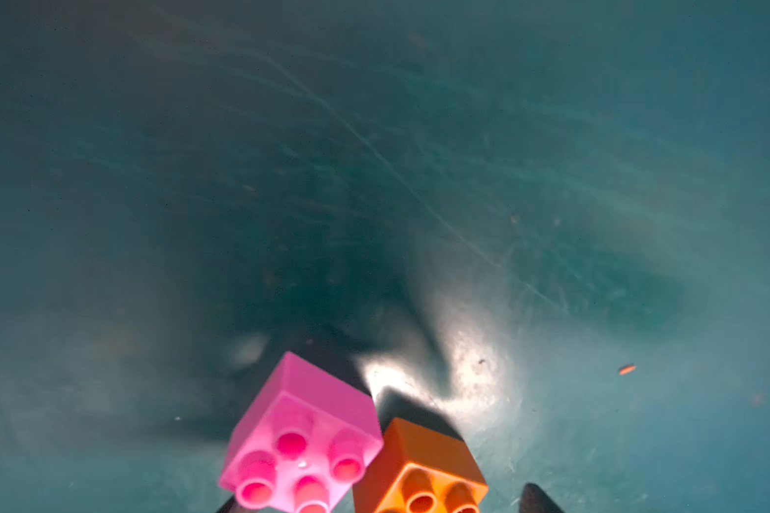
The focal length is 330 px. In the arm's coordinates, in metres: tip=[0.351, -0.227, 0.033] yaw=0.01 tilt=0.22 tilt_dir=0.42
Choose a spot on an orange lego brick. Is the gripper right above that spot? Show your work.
Orange lego brick: at (420, 491)
Spot straight below the gripper: (388, 472)
Offset right in the image ≈ 0.008 m
Offset up in the image ≈ -0.002 m
Image right, in the arm's axes = (cos(yaw), sin(yaw)) = (cos(0.01), sin(0.01)) = (1.000, 0.010)
Image up, in the arm's axes = (-sin(yaw), cos(yaw)) = (-0.010, 1.000)
Move = offset right × image right + offset up × image up = 0.008 × (1.000, 0.010) + (-0.002) × (-0.010, 1.000) = (0.008, -0.002) m
Goal = tip + move = (0.351, -0.227) + (0.008, -0.002) = (0.359, -0.229) m
Distance to move = √(0.008² + (-0.002)²) = 0.008 m
Lined up (within 0.02 m)? 0.008 < 0.02, so yes
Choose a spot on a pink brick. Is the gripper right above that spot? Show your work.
Pink brick: at (305, 444)
Spot straight below the gripper: (388, 472)
Offset right in the image ≈ -0.021 m
Offset up in the image ≈ 0.025 m
Image right, in the arm's axes = (cos(yaw), sin(yaw)) = (cos(0.01), sin(0.01)) = (1.000, 0.010)
Image up, in the arm's axes = (-sin(yaw), cos(yaw)) = (-0.010, 1.000)
Move = offset right × image right + offset up × image up = -0.021 × (1.000, 0.010) + 0.025 × (-0.010, 1.000) = (-0.021, 0.025) m
Goal = tip + move = (0.351, -0.227) + (-0.021, 0.025) = (0.330, -0.202) m
Distance to move = √((-0.021)² + 0.025²) = 0.033 m
Lined up (within 0.02 m)? 0.033 ≥ 0.02, so no
